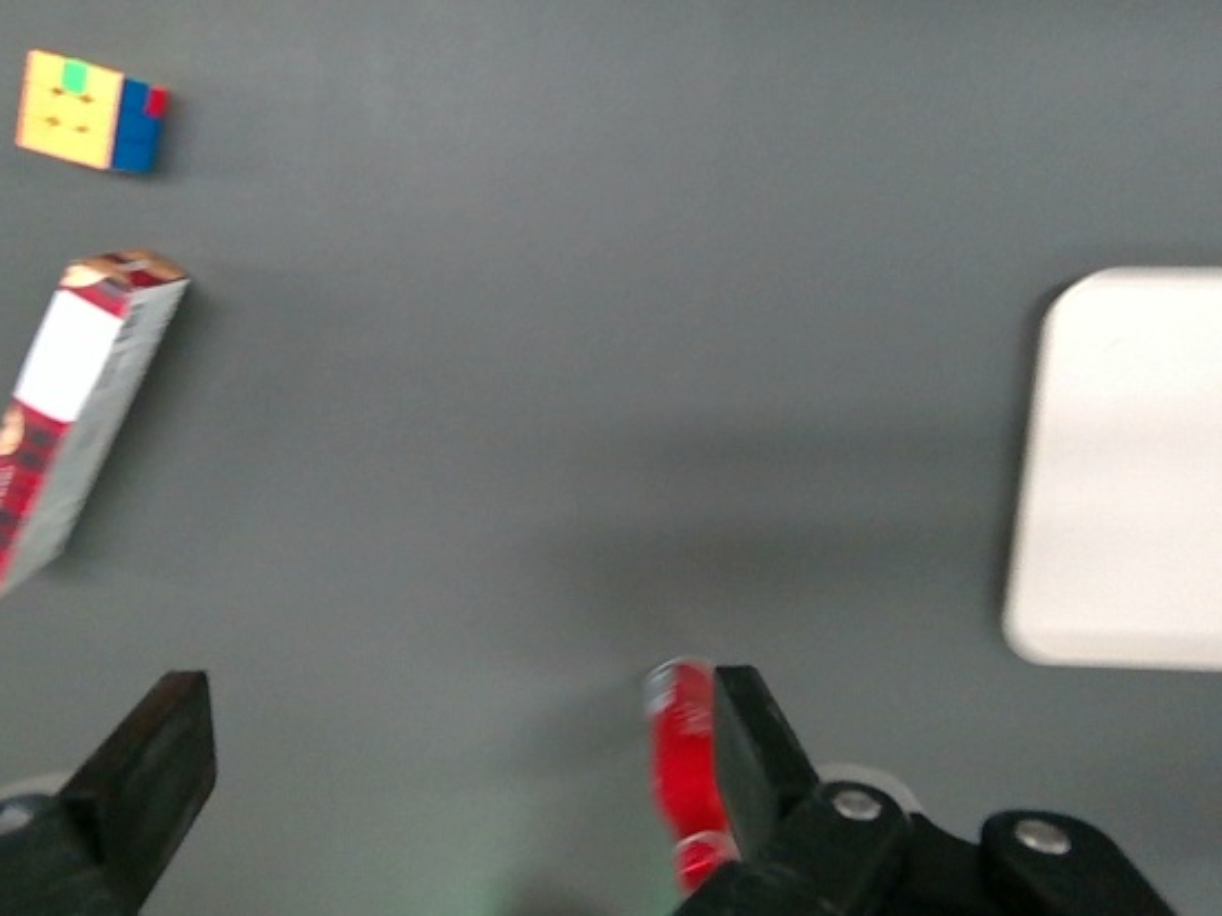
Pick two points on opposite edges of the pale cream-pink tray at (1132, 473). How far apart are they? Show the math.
Real size ≈ 27.3 cm
Opposite edges: (1112, 269), (1112, 666)
Apparent size = 666 - 269 = 397 px
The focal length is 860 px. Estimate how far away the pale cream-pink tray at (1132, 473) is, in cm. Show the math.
Depth = focal length * real size / apparent size = 860 * 27.3 / 397 = 59.1 cm
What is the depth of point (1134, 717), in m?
0.598
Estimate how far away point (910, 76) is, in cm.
52.0
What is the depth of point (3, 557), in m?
0.539
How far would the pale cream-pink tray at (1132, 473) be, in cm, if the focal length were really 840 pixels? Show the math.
Depth = focal length * real size / apparent size = 840 * 27.3 / 397 = 57.8 cm
